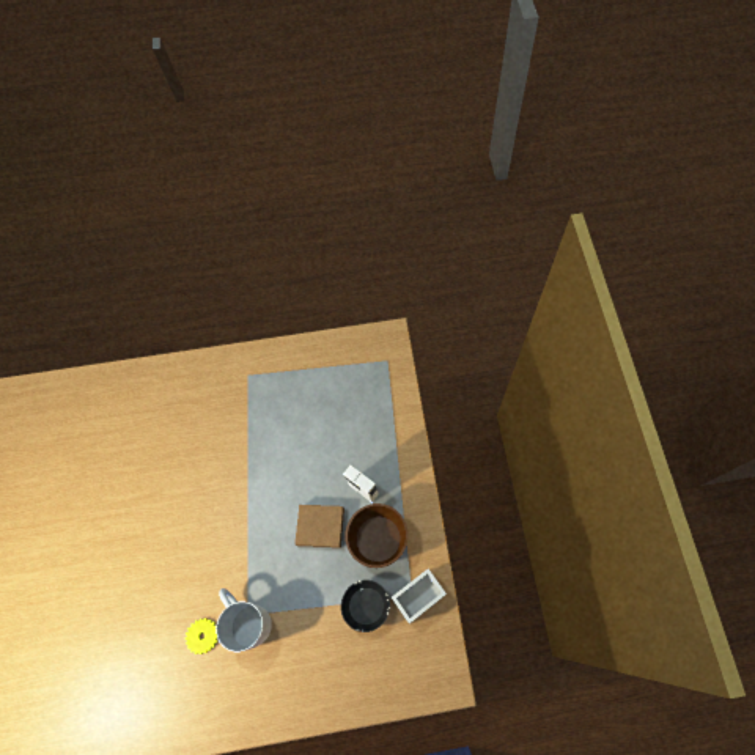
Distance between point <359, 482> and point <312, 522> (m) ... 0.125
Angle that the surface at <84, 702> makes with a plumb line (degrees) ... 90
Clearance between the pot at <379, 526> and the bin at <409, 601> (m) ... 0.042
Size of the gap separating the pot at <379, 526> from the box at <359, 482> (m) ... 0.012
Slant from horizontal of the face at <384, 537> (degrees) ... 0
